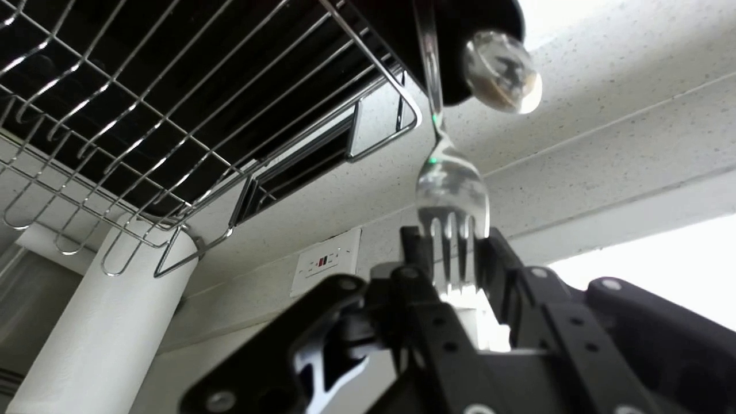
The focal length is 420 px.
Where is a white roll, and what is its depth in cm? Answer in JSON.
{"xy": [110, 322], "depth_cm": 55.0}
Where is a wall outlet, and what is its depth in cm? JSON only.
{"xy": [327, 262], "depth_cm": 61.4}
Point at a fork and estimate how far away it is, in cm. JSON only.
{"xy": [452, 184], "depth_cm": 16.4}
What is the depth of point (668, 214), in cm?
35.9
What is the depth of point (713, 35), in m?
0.371
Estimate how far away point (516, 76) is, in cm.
19.7
